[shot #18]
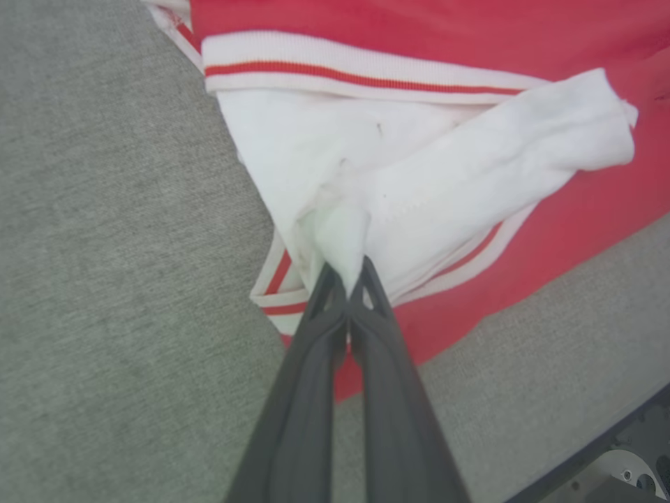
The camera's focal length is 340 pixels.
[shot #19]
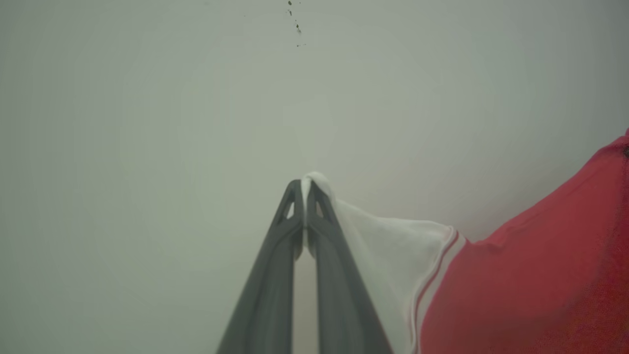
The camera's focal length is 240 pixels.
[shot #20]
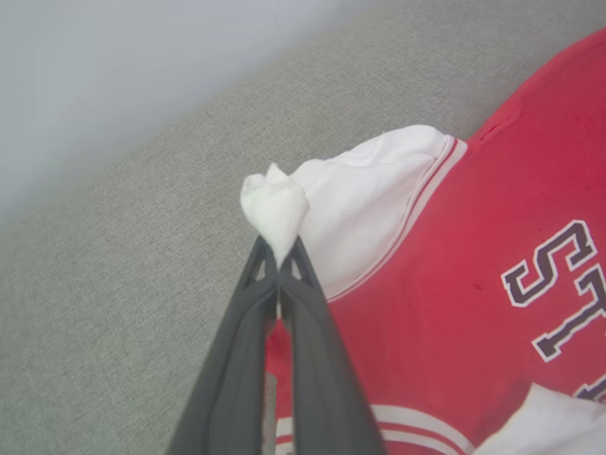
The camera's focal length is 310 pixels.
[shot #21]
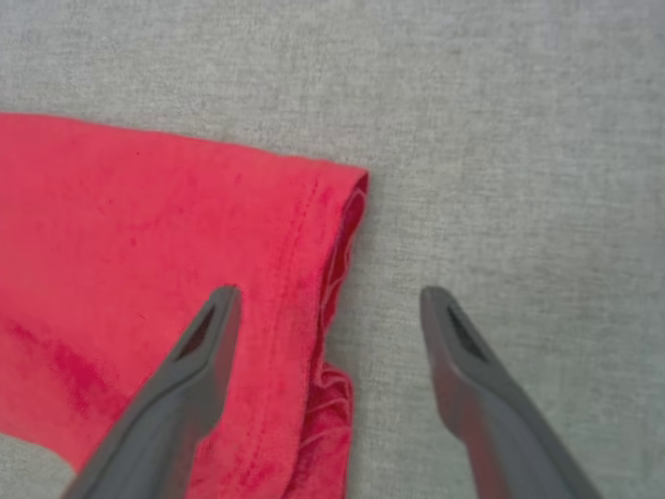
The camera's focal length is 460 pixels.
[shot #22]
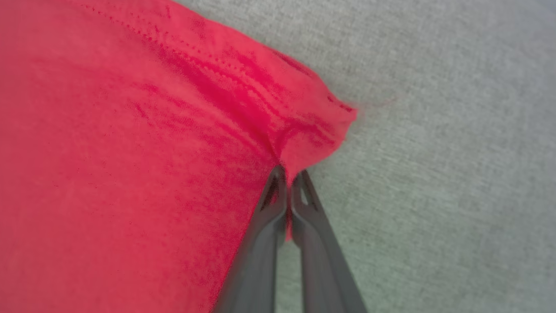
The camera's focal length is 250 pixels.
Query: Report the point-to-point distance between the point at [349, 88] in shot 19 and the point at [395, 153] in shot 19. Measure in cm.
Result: 12.9 centimeters
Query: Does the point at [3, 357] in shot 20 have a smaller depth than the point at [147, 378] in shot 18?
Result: Nope
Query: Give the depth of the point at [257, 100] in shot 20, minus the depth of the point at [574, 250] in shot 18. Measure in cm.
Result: 16.6 centimeters
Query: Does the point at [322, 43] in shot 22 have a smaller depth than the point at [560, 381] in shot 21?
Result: Yep
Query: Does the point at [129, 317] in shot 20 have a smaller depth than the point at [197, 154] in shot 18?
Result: Nope
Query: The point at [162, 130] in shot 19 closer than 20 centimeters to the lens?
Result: Nope
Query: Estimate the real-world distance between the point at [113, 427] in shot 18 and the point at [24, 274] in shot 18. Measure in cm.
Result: 6.3 centimeters
